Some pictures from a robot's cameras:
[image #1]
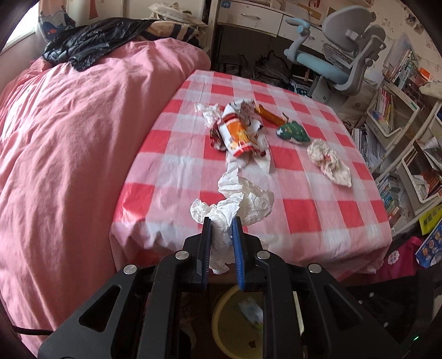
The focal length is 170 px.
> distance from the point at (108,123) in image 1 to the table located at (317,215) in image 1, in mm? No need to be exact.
Approx. 340 mm.
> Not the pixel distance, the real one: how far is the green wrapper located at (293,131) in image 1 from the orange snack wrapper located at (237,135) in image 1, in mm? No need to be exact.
Approx. 121 mm.
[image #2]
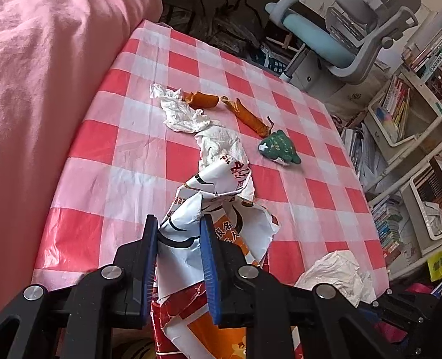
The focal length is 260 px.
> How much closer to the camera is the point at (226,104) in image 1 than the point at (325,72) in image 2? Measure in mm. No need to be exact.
761 mm.
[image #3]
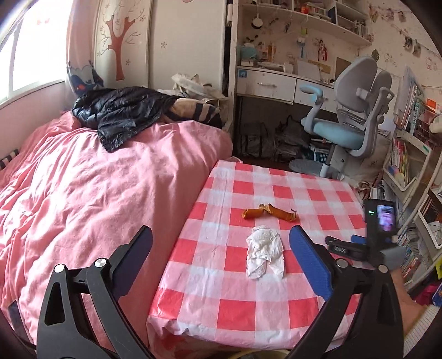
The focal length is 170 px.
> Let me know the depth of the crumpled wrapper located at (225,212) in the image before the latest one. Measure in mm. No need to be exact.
Approx. 139 mm.
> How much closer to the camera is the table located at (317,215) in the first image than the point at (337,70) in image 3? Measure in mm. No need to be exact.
913 mm.
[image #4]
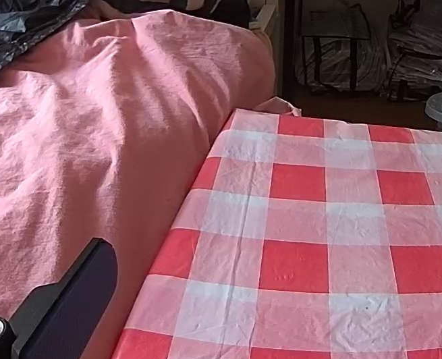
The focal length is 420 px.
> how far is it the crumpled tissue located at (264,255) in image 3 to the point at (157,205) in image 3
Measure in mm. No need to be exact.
Approx. 229 mm.
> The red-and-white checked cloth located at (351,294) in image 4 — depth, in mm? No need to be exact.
Approx. 308 mm.
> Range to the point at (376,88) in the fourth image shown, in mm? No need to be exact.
Approx. 1381 mm.
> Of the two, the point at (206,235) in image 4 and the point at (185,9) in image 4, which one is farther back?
The point at (185,9) in image 4.
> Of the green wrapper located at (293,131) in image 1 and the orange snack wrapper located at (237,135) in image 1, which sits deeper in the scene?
The green wrapper.
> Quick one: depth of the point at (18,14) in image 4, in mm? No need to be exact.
Approx. 574 mm.
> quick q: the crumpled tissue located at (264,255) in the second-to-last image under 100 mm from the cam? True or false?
False.
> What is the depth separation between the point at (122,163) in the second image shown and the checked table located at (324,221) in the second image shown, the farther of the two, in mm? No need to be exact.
Approx. 118 mm.
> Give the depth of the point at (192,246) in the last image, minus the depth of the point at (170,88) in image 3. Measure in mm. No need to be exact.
-724 mm.
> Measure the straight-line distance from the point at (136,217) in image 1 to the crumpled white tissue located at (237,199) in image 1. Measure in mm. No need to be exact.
Approx. 114 mm.
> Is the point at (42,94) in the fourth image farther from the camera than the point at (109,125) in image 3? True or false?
False.
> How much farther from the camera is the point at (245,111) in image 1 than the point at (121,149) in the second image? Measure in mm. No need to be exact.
54 mm.
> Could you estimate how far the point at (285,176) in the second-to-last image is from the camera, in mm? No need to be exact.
Approx. 515 mm.
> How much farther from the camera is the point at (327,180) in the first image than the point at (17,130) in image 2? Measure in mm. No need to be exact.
98 mm.
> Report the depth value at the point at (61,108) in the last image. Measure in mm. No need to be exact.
Approx. 437 mm.
